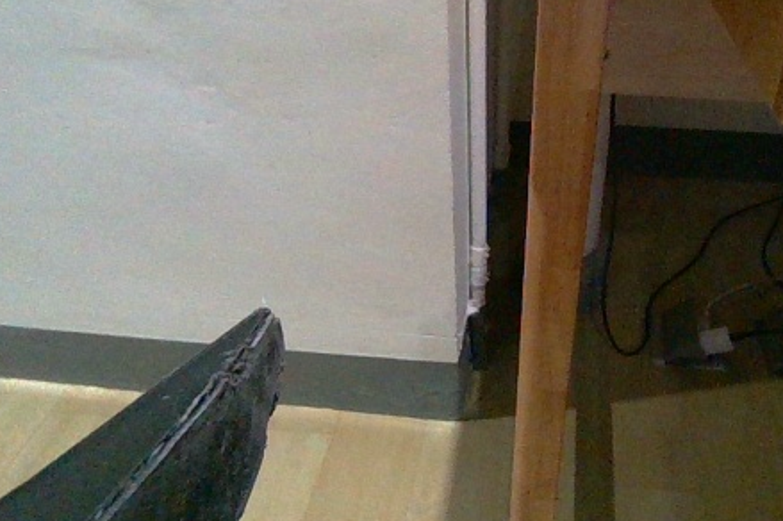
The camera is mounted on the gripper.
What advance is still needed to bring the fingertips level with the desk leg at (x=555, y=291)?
308 millimeters
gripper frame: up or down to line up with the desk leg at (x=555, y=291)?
down
